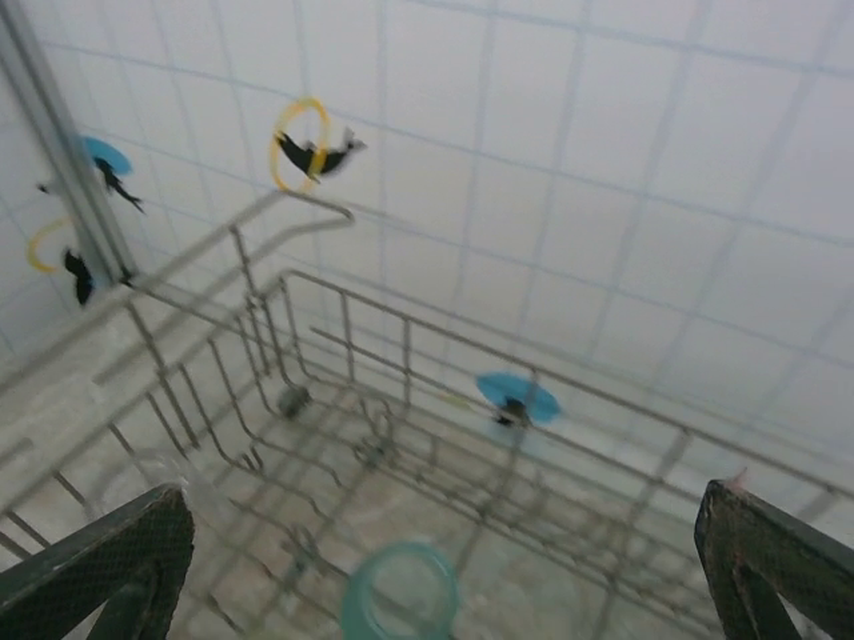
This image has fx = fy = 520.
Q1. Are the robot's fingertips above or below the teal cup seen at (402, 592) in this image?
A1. above

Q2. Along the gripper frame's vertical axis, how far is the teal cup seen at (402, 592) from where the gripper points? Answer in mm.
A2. down 189mm

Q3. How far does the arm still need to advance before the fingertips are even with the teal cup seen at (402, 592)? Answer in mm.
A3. about 123mm

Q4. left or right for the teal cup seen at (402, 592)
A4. left

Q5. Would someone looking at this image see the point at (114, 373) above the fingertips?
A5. yes

